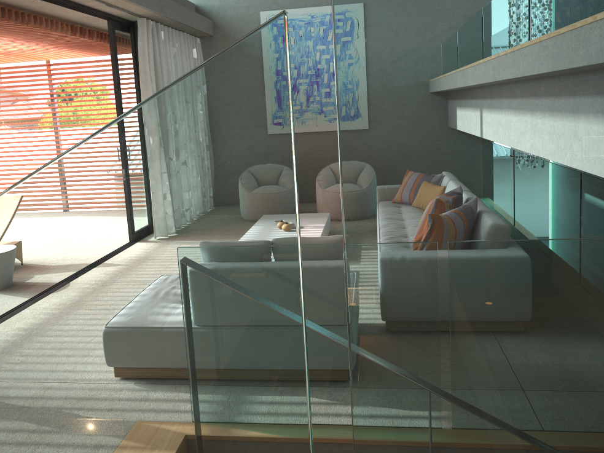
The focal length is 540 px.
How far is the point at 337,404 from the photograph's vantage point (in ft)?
9.64

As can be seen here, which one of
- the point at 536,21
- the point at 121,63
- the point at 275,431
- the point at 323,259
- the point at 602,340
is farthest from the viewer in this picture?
the point at 121,63

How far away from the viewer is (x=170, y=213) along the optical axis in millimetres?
565

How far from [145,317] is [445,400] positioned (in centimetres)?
32

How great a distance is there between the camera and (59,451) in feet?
2.12

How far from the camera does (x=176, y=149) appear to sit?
549 millimetres

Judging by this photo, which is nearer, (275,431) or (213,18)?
(275,431)

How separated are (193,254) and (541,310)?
351mm

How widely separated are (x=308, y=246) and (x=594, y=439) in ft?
7.31

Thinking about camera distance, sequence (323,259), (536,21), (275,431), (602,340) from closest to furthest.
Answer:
1. (536,21)
2. (602,340)
3. (275,431)
4. (323,259)

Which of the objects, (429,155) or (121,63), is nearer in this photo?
(429,155)

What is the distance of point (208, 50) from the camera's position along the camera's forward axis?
9091 mm

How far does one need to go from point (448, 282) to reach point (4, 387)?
0.51 metres

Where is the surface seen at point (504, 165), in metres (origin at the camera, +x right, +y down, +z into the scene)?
(0.19, -0.06, 0.51)

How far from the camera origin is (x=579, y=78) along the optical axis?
0.48 meters

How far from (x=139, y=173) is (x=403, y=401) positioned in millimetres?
360

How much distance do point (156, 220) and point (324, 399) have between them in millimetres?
2554

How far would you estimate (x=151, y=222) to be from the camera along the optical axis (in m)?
0.57

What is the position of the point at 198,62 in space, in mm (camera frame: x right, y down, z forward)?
(-1750, -2774, 8982)

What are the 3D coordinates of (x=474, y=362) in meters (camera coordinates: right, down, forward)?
(0.17, 0.14, 0.56)

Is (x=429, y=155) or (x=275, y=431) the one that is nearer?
(x=429, y=155)

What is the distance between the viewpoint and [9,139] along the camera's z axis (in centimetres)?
1886

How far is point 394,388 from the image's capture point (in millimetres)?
575
